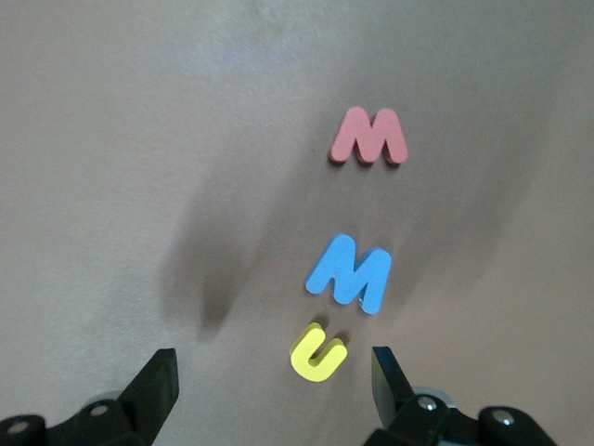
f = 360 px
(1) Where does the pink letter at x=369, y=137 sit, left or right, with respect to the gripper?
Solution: Right, no doubt.
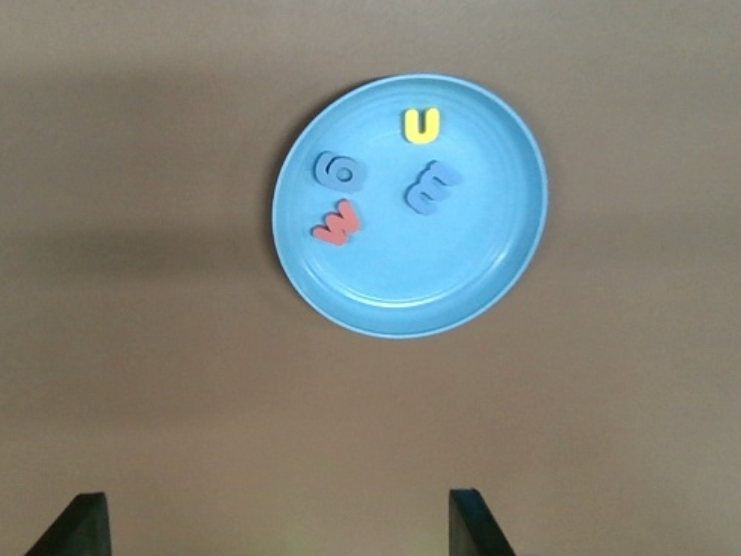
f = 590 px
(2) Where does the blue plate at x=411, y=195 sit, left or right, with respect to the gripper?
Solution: Right, no doubt.
